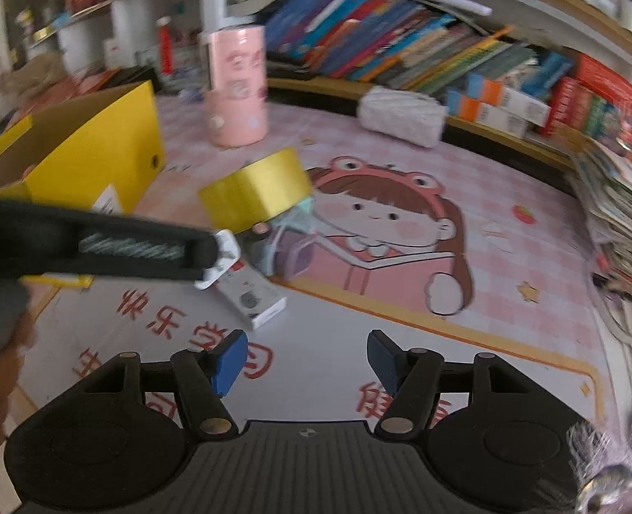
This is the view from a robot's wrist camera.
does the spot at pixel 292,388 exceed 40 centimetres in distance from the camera no
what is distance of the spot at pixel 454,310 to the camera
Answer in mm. around 229 millimetres
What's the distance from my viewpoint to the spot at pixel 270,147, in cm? around 39.3 centimetres
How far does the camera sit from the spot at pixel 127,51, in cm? around 62.8 centimetres
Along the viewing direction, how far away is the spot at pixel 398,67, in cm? around 48.1 centimetres
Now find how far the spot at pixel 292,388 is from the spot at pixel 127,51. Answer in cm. around 98.0 centimetres
